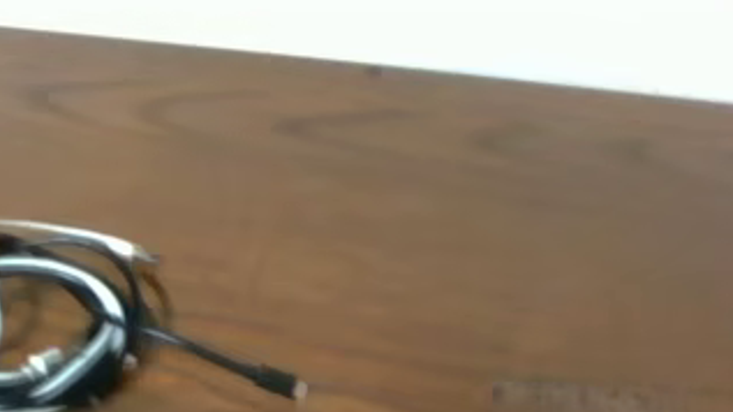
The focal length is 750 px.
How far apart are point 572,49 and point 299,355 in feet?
1.111

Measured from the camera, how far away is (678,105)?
58.3 cm

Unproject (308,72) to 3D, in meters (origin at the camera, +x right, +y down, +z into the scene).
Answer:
(-0.047, -0.101, 0.592)

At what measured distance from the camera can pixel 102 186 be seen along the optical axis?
18.18 inches

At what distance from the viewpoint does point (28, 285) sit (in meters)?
0.387

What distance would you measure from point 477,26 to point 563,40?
0.202 ft

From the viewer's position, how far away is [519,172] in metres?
0.501

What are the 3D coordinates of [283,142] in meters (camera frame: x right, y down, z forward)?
(-0.058, -0.042, 0.513)

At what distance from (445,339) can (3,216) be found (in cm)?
27.0

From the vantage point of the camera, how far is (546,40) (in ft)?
1.906

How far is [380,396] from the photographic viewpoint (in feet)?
1.141

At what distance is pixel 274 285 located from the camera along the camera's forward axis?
401 mm

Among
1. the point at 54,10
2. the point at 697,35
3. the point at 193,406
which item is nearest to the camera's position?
the point at 193,406

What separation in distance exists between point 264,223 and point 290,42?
218mm

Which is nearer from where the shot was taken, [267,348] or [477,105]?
[267,348]

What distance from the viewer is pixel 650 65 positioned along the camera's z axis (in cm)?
58.2

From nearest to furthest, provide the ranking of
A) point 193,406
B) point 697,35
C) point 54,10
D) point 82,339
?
1. point 193,406
2. point 82,339
3. point 697,35
4. point 54,10

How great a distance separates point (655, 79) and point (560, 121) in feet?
0.287

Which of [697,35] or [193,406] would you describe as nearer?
[193,406]

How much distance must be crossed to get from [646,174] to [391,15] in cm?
21.5

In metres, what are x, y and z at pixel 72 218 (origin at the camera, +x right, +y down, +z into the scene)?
(-0.177, 0.007, 0.434)

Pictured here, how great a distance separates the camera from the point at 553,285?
418 millimetres

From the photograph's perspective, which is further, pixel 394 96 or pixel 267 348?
pixel 394 96
